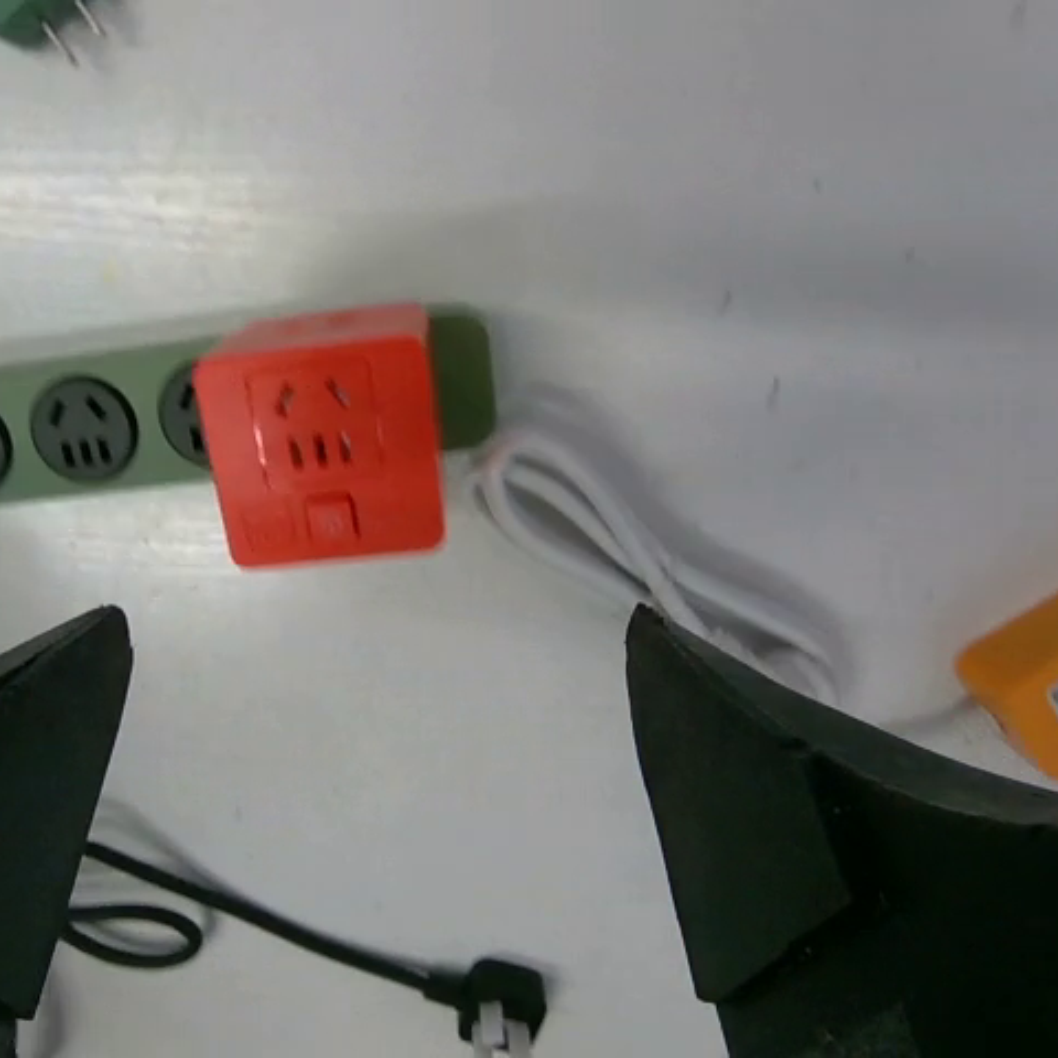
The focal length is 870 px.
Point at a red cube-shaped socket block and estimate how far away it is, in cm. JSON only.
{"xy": [320, 413], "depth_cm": 21.8}
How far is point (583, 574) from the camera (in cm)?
30.3
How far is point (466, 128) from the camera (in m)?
0.28
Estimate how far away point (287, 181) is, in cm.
29.0
